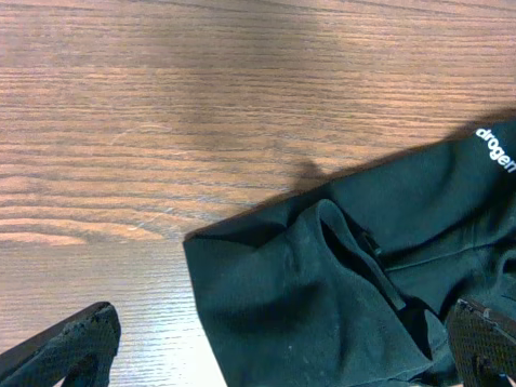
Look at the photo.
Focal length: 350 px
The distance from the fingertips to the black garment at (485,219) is 24.5 centimeters.
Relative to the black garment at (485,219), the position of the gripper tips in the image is lower.
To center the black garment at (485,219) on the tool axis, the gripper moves 16.0 centimeters to the right and 6.9 centimeters down.
